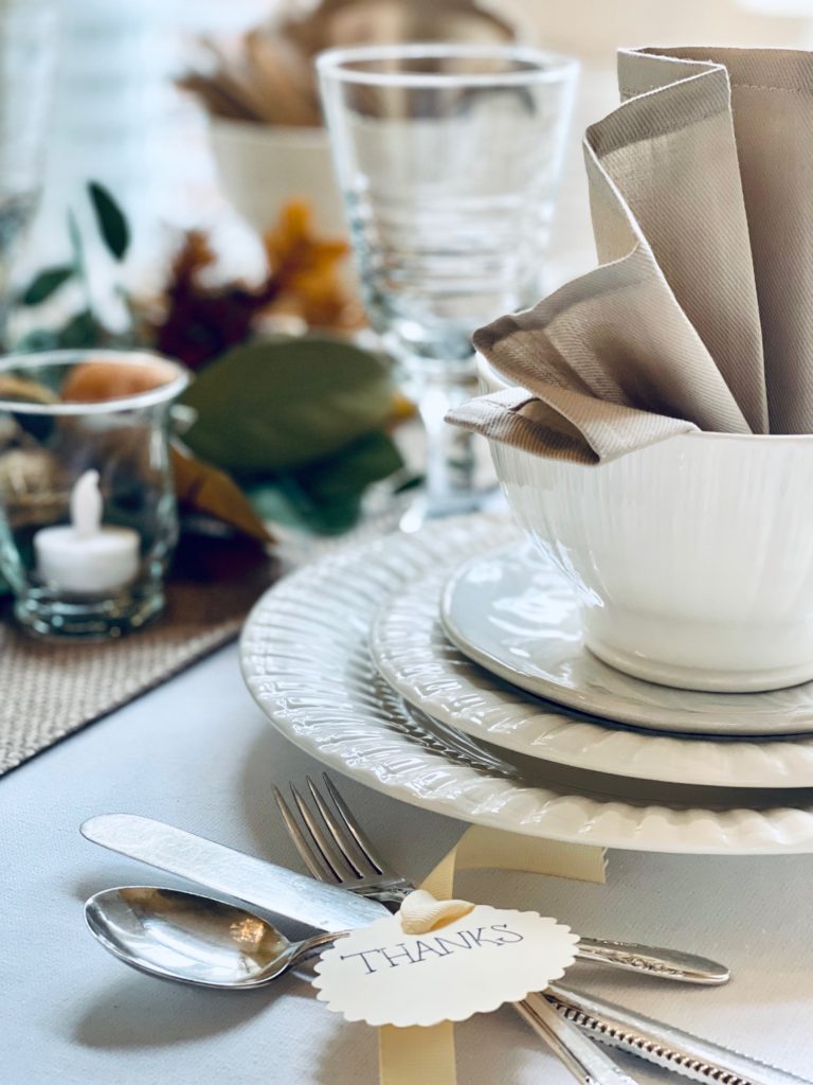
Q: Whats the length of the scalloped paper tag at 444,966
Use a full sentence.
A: A ruler laid along the scalloped paper tag at 444,966 would read about 0.061m.
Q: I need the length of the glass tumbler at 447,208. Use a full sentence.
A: A ruler laid along the glass tumbler at 447,208 would read about 0.197m.
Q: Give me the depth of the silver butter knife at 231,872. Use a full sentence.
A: Along the camera's viewing axis, the silver butter knife at 231,872 is 0.495m out.
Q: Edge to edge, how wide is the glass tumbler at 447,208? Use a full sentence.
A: In reality, the glass tumbler at 447,208 is 0.086m wide.
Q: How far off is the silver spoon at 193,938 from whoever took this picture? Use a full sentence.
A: From where the picture was taken, the silver spoon at 193,938 is about 0.479m away.
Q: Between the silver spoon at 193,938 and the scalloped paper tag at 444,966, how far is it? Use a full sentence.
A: From the scalloped paper tag at 444,966 to the silver spoon at 193,938 it is 0.064m.
